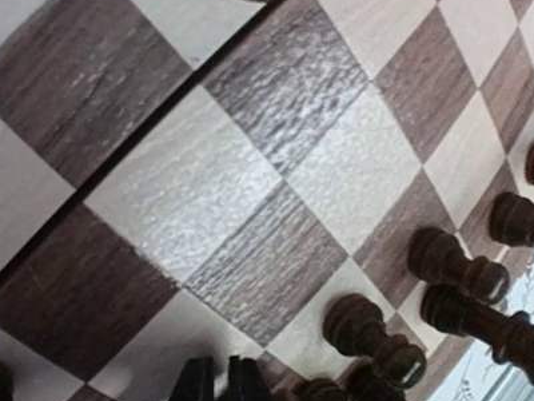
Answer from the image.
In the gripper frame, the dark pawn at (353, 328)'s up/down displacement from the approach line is 0.4 centimeters up.
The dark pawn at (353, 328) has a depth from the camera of 10.0 centimeters.
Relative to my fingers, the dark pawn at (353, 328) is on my right.
